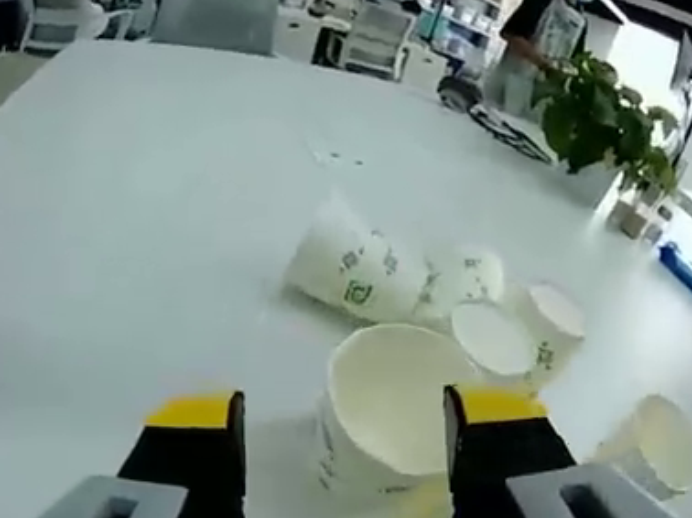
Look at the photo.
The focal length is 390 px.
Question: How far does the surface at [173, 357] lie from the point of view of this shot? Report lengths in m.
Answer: Approx. 0.216 meters.

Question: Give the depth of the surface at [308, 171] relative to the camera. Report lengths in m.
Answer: Approx. 0.455 meters.

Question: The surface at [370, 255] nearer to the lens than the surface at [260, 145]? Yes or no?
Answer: Yes.

